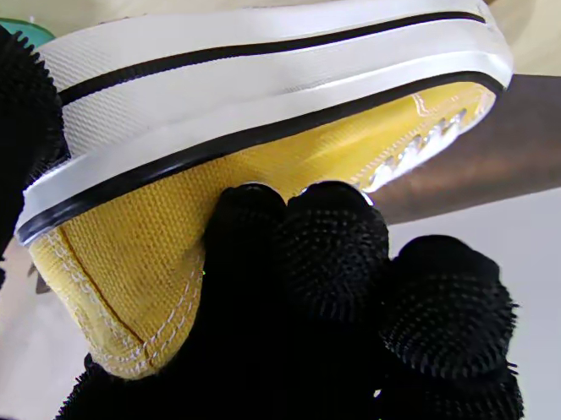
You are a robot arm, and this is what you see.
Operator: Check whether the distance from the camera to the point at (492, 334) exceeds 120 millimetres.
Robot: no
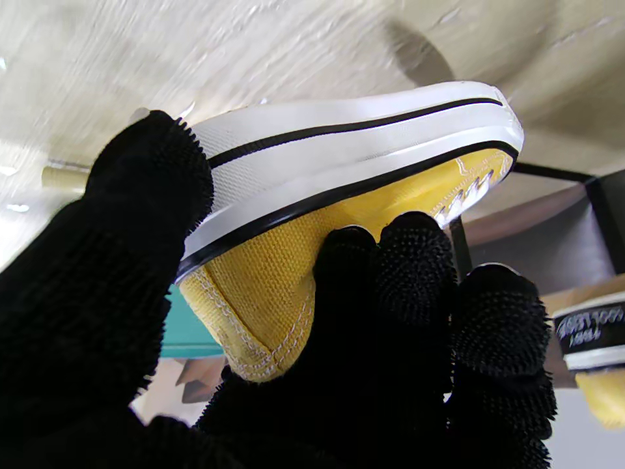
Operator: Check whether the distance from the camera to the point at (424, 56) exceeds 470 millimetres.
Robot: no
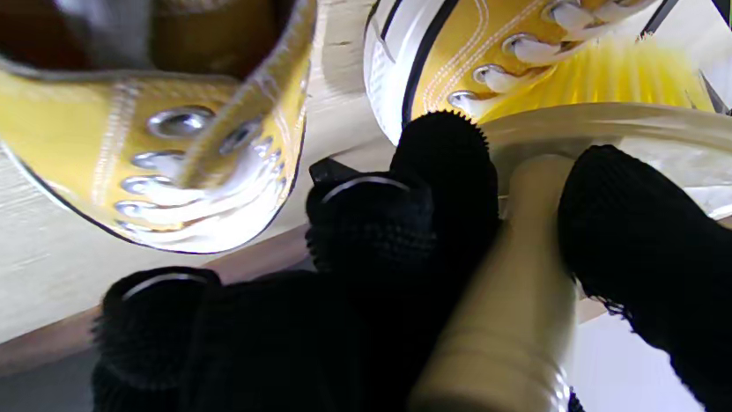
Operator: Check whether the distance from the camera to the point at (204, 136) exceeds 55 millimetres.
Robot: yes
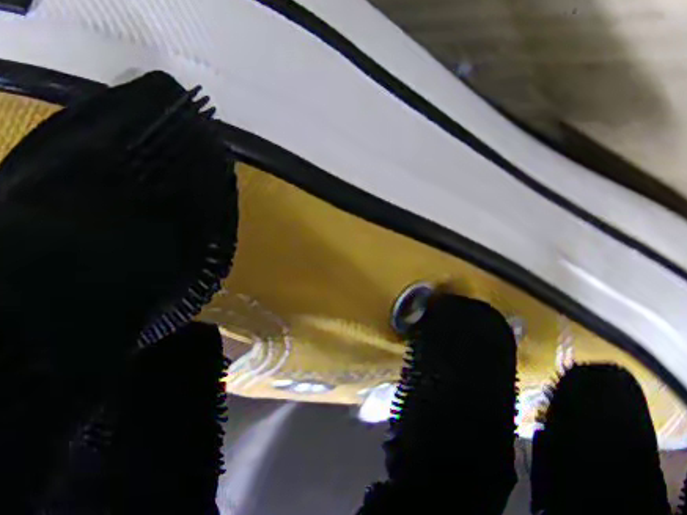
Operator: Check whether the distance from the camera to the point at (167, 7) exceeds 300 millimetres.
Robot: no
